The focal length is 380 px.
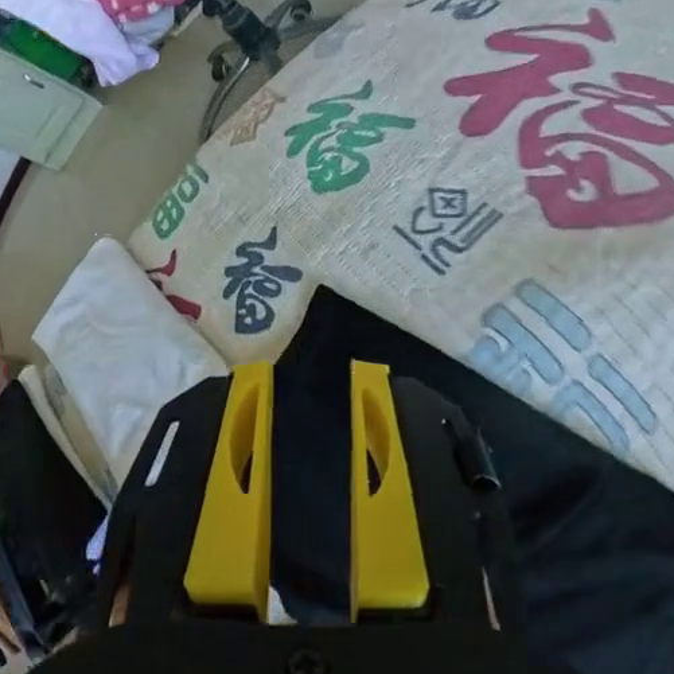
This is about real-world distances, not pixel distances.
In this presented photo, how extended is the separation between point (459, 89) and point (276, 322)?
0.245 metres

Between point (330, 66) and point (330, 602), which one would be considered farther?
point (330, 66)

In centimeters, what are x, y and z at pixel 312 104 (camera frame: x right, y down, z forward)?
(-2.0, -21.9, 32.0)

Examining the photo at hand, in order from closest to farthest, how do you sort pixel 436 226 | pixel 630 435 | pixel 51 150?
1. pixel 630 435
2. pixel 436 226
3. pixel 51 150

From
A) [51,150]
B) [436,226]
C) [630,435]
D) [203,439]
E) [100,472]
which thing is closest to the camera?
[203,439]

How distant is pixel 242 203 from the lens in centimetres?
32.5

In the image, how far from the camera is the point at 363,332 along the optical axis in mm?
254

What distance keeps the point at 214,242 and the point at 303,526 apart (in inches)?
10.02

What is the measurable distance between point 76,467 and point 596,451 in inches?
19.32

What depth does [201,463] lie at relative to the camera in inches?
3.09

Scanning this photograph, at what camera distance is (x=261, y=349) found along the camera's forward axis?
0.945 ft

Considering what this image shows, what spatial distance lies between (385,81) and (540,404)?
0.958ft

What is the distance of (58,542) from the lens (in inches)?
12.17

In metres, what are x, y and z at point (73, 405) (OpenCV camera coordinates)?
(-0.310, 0.074, 0.370)

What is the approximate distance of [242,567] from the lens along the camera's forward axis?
0.190 feet

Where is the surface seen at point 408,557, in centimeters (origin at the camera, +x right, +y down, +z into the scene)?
(1.4, 4.0, 6.1)

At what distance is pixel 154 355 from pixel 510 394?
279 mm

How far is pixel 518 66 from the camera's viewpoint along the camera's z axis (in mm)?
254

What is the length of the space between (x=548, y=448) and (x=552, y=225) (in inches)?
5.51

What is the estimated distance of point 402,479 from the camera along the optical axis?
7.7 centimetres

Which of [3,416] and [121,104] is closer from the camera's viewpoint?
[3,416]

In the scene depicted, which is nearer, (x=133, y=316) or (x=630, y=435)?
(x=630, y=435)

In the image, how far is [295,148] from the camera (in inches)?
12.37
